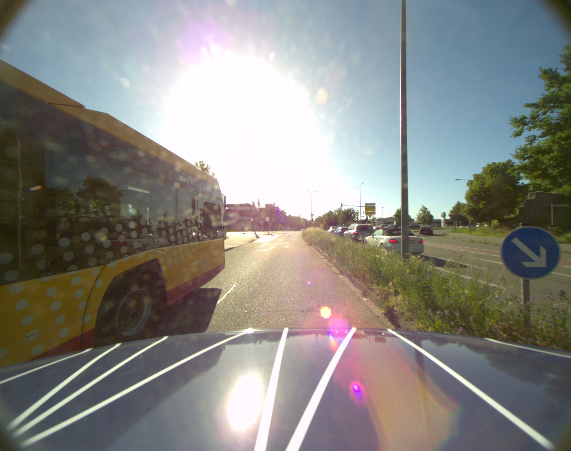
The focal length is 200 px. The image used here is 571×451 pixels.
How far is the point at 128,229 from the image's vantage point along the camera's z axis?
523cm

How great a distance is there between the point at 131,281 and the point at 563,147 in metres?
21.0

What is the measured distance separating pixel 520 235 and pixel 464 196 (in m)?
8.14

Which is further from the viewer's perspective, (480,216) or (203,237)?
(480,216)

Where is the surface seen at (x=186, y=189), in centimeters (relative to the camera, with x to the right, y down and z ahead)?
(-205, -79, 414)

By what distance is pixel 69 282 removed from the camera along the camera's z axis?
6.47 ft

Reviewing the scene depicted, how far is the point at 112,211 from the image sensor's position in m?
17.1

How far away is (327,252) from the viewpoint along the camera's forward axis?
908cm

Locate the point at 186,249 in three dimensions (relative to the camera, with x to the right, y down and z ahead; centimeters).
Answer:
(-201, 44, 400)

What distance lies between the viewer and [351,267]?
557 cm

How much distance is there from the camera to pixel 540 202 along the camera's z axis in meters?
25.2

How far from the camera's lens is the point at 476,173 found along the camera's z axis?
128 feet

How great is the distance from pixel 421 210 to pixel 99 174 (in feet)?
289

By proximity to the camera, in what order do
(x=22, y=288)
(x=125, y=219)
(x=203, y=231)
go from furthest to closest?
(x=125, y=219) > (x=203, y=231) > (x=22, y=288)

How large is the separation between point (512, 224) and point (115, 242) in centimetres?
3553

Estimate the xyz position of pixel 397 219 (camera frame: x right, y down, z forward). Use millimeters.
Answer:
(40710, -3100, 73596)

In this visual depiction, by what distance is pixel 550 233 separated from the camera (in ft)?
50.8

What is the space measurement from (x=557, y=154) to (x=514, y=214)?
61.1 ft

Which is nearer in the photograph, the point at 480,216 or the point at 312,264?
the point at 312,264

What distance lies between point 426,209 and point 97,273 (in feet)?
287

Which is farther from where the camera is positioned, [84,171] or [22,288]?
[84,171]

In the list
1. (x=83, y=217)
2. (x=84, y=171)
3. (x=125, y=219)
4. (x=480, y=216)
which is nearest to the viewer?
(x=84, y=171)

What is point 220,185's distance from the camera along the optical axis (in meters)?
29.1
